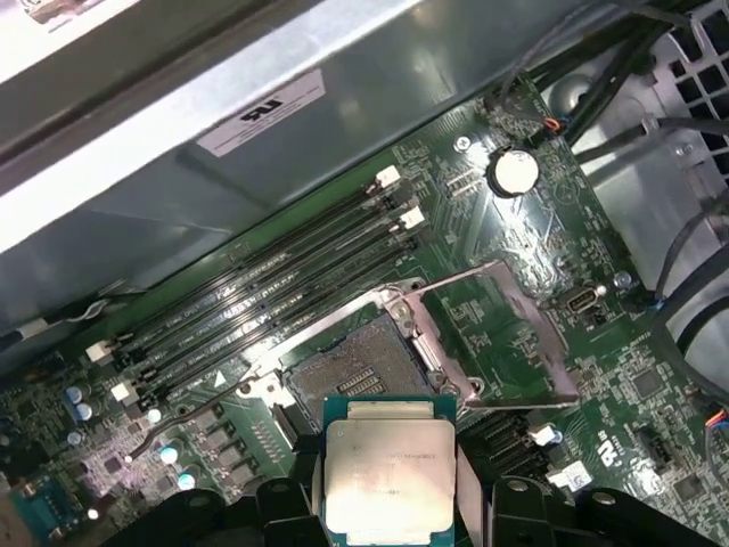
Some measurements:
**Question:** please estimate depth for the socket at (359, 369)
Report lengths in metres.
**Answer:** It's about 0.215m away.

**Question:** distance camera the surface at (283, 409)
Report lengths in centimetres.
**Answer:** It's roughly 21.6cm from the lens.

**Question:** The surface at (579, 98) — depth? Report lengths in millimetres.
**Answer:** Estimated at 225mm.

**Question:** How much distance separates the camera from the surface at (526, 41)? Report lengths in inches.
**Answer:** I'd say 6.9in.

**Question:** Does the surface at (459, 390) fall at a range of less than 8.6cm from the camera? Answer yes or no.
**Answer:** No

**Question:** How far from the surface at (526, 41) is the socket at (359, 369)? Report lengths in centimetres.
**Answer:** Roughly 15.7cm.

